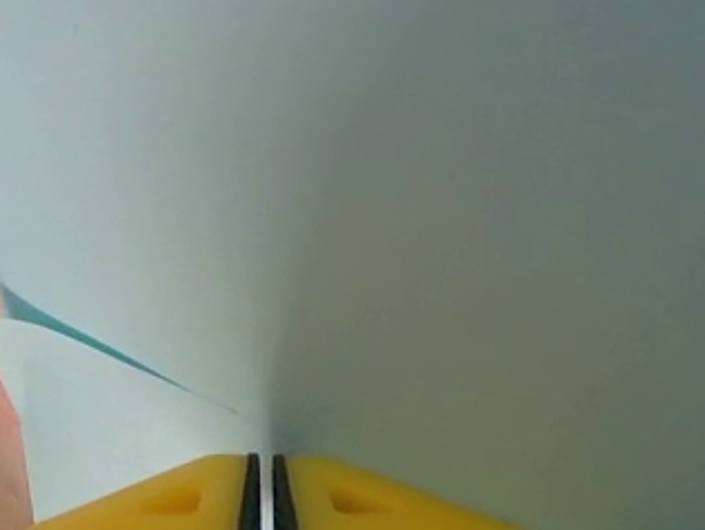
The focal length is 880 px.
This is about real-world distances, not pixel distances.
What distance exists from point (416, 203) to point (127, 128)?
3.5 cm

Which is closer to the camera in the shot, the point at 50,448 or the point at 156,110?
the point at 156,110

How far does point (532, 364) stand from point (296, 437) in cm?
3.3

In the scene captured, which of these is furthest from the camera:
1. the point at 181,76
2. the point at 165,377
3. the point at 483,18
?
the point at 165,377

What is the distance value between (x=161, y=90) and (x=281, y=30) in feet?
0.06

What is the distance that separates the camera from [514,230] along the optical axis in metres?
0.06

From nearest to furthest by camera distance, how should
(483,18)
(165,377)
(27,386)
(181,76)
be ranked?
(483,18), (181,76), (165,377), (27,386)

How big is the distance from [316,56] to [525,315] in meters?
0.03

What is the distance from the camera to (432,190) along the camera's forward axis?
0.07 meters

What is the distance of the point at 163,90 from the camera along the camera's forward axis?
80 mm

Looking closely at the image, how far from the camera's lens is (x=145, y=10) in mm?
76

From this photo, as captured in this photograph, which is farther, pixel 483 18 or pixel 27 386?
pixel 27 386

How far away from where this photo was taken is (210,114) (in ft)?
0.25

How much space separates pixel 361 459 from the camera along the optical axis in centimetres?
8.7

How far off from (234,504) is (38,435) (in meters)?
0.07

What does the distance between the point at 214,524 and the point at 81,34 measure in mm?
48

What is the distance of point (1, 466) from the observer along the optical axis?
0.17 m

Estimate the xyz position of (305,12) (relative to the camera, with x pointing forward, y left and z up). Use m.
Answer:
(0.065, 0.004, 0.019)

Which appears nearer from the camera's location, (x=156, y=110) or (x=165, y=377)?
(x=156, y=110)

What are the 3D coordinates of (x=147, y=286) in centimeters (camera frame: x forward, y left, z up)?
(9.7, 2.3, -0.2)

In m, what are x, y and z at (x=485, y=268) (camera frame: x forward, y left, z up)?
(0.066, -0.010, 0.000)

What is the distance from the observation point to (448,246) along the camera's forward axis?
67 mm

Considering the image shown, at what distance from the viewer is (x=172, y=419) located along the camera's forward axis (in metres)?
0.11
